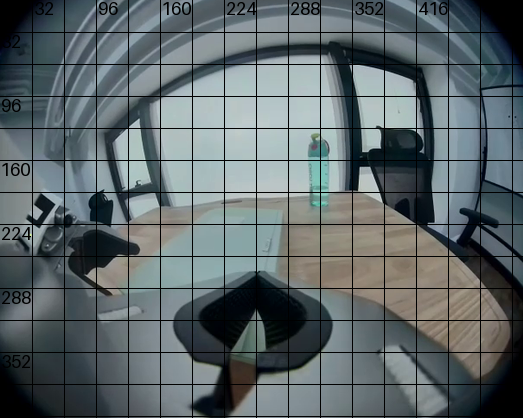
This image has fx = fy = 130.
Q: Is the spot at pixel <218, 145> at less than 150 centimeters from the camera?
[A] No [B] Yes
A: B
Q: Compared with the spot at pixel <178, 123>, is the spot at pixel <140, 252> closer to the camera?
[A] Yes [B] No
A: A
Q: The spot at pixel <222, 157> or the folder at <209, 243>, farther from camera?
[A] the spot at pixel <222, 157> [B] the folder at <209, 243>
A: A
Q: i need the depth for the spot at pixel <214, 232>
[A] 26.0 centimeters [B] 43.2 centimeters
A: A
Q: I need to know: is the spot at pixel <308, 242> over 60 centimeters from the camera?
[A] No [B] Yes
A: A
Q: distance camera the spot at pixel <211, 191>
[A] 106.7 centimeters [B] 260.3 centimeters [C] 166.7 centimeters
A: A
